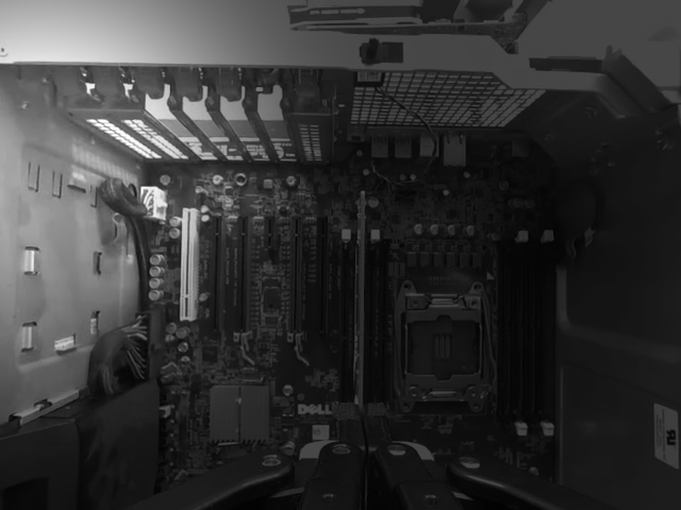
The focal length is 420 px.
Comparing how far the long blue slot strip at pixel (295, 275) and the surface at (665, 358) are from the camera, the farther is the long blue slot strip at pixel (295, 275).
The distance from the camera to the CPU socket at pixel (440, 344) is thirty-three centimetres.
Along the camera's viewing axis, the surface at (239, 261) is thirty-three centimetres out.
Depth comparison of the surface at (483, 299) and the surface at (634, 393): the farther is the surface at (483, 299).
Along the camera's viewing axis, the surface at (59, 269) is twenty-three centimetres out.
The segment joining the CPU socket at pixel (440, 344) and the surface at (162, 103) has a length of twenty-five centimetres.
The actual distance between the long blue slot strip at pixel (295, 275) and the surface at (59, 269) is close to fifteen centimetres.
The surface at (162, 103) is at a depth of twenty-three centimetres.
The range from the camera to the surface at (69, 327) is twenty-four centimetres.
